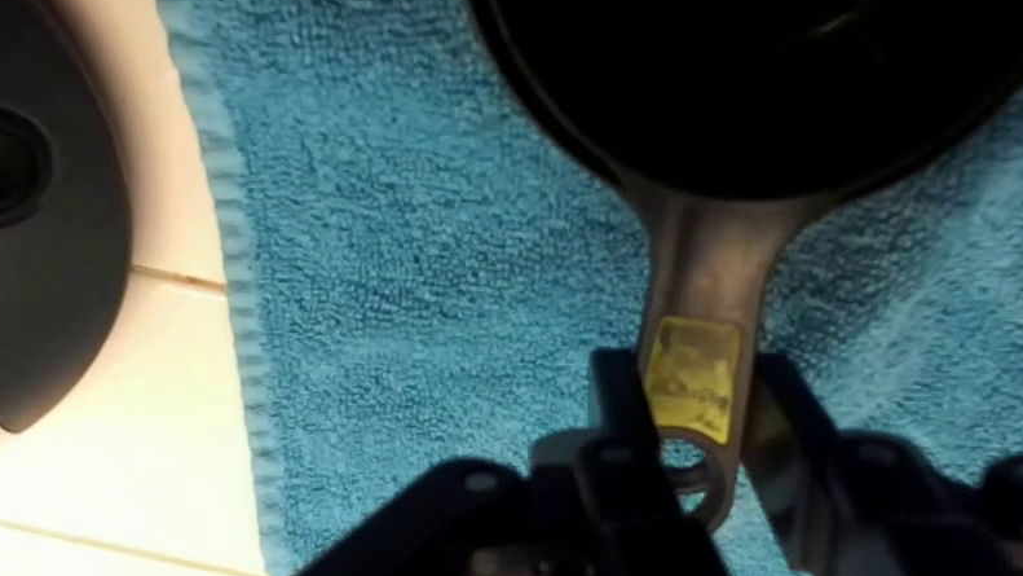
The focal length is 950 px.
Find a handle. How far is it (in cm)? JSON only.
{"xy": [715, 237], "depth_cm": 15.4}
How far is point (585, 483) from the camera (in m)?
0.122
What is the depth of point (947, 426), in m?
0.219
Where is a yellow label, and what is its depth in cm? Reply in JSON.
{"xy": [687, 379], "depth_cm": 16.3}
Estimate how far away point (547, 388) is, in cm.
22.9
